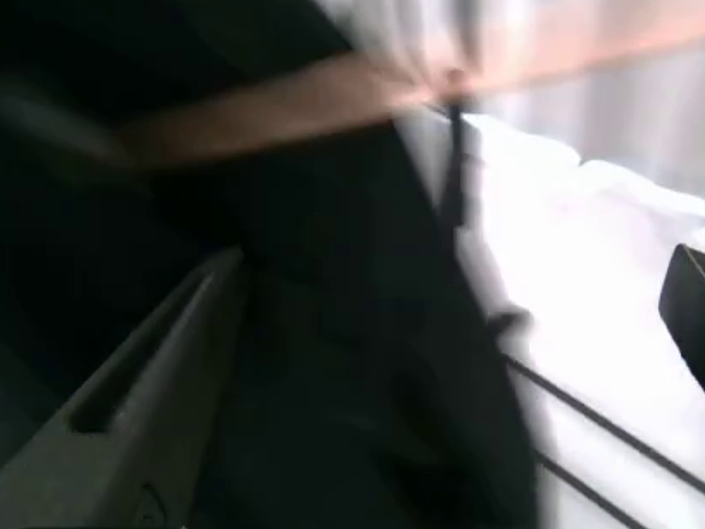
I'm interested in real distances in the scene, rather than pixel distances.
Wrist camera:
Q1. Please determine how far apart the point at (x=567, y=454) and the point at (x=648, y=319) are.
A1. About 40 cm.

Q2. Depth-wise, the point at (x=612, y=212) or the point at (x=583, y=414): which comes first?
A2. The point at (x=583, y=414).

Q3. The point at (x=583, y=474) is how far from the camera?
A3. About 103 cm.

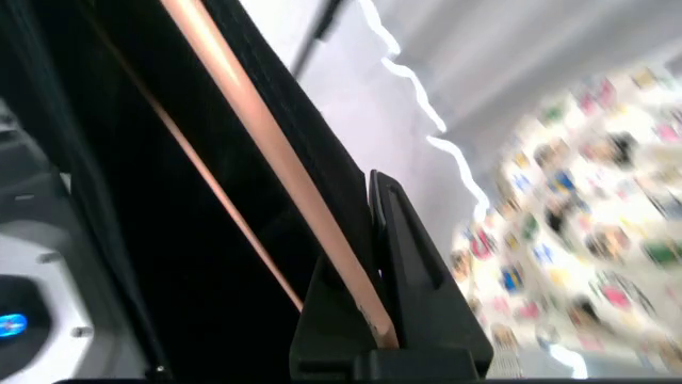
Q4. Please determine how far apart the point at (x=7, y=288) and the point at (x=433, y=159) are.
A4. About 143 cm.

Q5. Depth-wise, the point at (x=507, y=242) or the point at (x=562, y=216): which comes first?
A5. The point at (x=562, y=216).

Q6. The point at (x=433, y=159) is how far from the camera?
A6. About 150 cm.

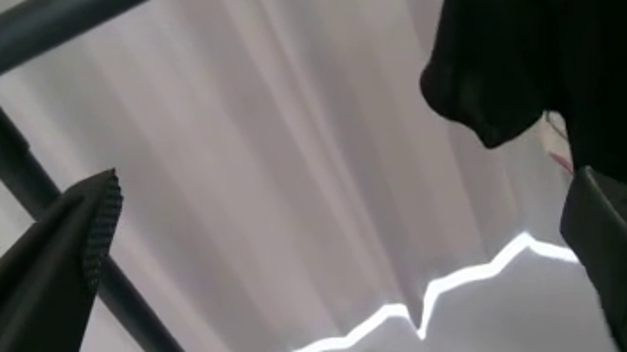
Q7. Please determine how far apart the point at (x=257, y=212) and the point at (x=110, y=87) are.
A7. About 41 cm.

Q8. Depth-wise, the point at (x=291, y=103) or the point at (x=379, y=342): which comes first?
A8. The point at (x=291, y=103).

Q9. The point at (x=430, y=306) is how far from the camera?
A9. About 148 cm.

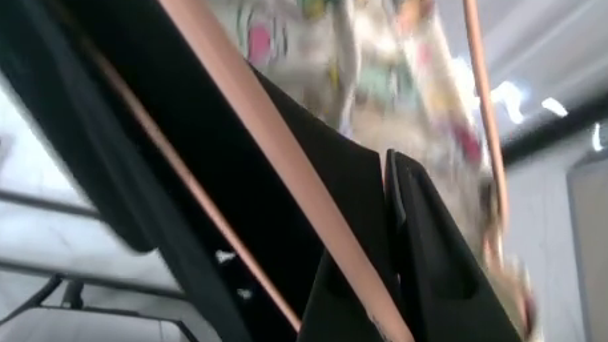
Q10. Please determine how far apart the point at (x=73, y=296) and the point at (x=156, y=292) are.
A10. About 17 cm.

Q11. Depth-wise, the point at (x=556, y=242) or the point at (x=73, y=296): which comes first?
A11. The point at (x=73, y=296).

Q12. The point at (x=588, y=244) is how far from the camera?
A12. About 136 cm.

